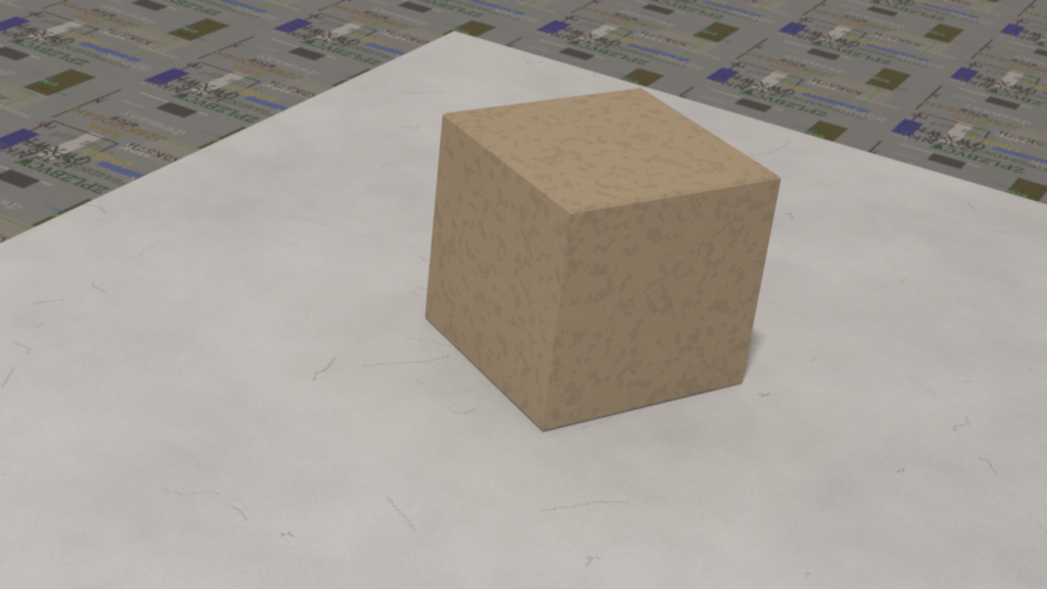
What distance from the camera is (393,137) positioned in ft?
1.96

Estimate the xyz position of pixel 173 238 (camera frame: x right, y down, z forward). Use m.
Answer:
(-0.105, -0.017, 0.511)

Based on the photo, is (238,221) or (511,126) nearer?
(511,126)

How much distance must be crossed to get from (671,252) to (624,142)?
0.117 ft

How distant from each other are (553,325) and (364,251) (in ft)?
0.36

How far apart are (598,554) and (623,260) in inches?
2.95

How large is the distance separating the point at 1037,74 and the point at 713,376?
2856mm

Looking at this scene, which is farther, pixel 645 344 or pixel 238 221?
pixel 238 221

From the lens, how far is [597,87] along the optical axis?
25.97 inches

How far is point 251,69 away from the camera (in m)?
2.76

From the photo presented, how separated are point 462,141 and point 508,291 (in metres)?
0.04

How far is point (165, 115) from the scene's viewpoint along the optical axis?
2.56 metres

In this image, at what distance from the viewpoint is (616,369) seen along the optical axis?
441 mm

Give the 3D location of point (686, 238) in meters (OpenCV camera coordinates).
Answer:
(0.041, -0.014, 0.433)

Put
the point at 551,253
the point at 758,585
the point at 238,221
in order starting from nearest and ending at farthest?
the point at 758,585 → the point at 551,253 → the point at 238,221

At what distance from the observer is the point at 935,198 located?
1.962ft

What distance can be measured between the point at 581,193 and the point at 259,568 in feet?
0.39

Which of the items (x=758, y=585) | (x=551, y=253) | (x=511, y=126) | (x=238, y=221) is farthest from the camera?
(x=238, y=221)

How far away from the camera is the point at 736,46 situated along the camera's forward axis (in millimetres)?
3104

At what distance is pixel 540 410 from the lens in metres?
0.44

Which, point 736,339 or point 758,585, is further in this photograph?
point 736,339

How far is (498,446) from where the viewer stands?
430 millimetres

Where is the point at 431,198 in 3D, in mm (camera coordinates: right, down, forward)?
(-30, -31, 555)
